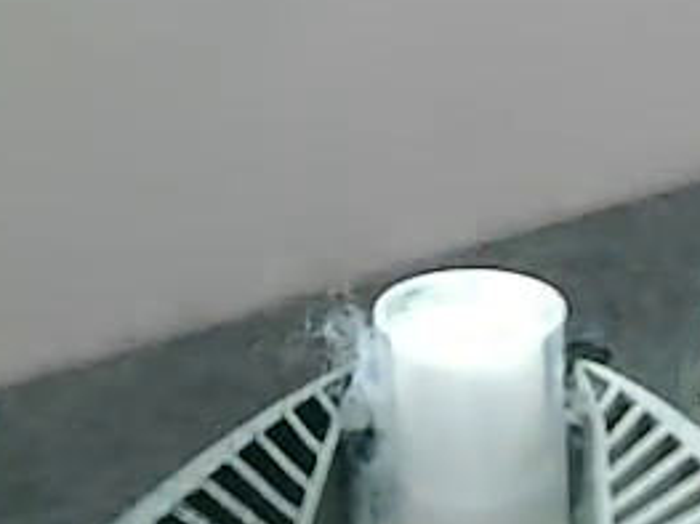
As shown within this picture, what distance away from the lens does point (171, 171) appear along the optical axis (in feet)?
1.63

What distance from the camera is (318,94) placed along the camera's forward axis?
501 mm

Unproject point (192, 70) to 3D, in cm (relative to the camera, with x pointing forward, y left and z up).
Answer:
(47.7, 6.2, 7.6)

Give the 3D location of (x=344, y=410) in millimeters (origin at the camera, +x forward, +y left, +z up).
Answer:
(128, 1, -16)

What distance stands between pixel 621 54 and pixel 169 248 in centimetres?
22.2

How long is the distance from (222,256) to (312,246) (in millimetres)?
42

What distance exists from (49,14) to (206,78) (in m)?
0.07

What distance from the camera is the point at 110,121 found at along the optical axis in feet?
1.56

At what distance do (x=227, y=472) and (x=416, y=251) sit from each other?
1.476 feet

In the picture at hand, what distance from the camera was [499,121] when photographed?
54.0 centimetres

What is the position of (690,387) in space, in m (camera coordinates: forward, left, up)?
(0.493, -0.141, -0.052)

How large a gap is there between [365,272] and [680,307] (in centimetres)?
14.5

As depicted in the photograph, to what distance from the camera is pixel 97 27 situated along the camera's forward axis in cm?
45.5

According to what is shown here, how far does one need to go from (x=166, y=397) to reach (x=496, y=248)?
0.17 m

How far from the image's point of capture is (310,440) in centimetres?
12.3

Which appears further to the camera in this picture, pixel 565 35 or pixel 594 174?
pixel 594 174

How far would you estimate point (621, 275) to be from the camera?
554 mm

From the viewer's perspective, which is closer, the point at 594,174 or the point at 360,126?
the point at 360,126

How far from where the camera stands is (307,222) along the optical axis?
0.54 metres

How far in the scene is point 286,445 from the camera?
0.12 meters
